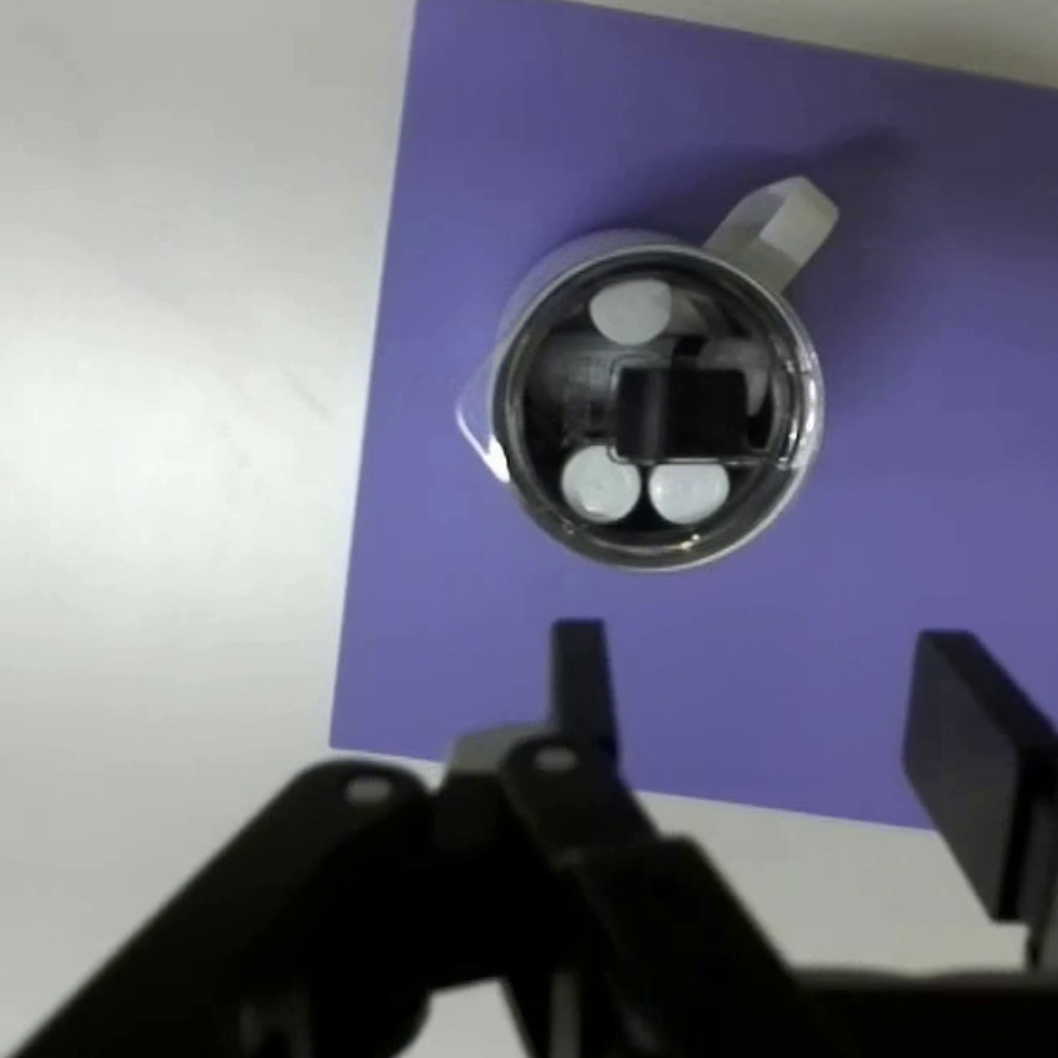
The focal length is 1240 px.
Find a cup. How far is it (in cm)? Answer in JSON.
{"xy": [532, 421], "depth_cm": 32.2}
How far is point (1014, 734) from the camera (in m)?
0.14
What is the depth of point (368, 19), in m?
0.38
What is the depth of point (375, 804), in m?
0.12
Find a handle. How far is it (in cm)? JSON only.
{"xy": [780, 223], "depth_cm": 31.9}
